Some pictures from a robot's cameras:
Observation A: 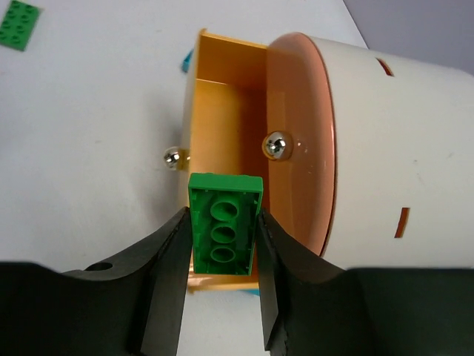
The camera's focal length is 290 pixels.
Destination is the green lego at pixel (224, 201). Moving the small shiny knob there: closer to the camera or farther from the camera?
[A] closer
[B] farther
A
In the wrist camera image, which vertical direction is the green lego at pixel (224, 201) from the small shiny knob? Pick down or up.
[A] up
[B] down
B
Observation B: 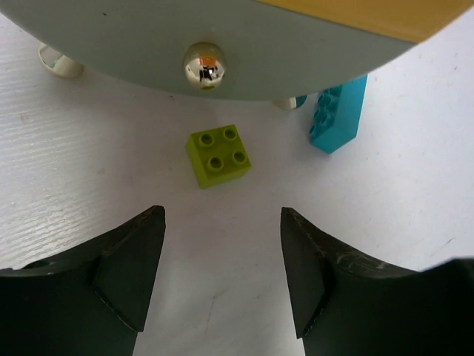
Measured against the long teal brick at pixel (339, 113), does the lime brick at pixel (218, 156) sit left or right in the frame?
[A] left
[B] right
A
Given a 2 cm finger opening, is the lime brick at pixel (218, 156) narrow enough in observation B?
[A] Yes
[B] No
B
